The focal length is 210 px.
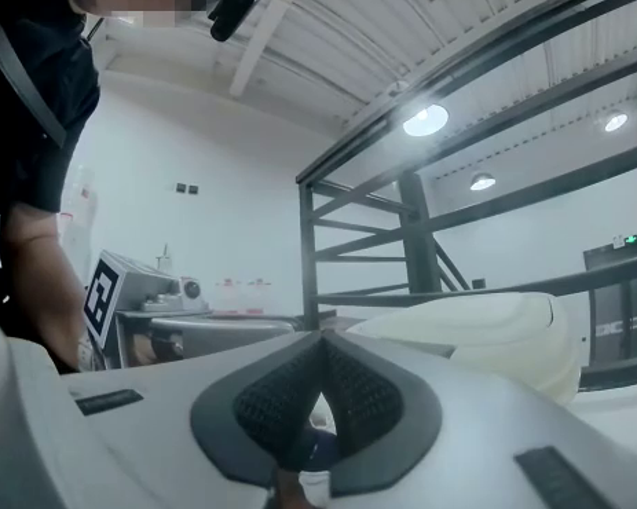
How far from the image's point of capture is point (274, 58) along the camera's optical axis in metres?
1.982

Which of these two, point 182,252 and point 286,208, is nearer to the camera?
point 182,252

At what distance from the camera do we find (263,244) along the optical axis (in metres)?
2.426

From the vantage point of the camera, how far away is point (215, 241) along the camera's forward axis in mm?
2146

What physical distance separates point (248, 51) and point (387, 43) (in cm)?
181.8

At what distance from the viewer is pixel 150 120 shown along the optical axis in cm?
179.2

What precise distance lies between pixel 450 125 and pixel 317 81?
3005 millimetres

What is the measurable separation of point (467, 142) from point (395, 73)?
122.40 inches

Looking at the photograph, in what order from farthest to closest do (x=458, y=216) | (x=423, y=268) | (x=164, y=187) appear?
(x=164, y=187) → (x=423, y=268) → (x=458, y=216)

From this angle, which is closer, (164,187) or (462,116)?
(164,187)

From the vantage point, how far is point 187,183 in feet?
6.697

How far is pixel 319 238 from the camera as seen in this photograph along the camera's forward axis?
284.8 centimetres

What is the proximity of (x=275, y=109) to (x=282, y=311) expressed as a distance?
9.732 ft

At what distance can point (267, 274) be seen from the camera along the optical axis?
7.859ft

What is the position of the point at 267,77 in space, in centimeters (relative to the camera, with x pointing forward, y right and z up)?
(234.9, -77.6, 255.0)

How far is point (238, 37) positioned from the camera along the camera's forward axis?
1.685 meters

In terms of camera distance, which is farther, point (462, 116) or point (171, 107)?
point (462, 116)

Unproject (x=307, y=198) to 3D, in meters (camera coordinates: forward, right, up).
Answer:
(1.070, -0.060, 0.294)

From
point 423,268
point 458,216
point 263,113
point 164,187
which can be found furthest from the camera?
point 263,113

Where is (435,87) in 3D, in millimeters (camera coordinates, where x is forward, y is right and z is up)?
(452, 356, 494)

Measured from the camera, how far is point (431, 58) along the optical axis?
6.352 feet

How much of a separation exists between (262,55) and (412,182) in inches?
98.22

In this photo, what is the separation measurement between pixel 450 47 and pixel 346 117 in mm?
2090
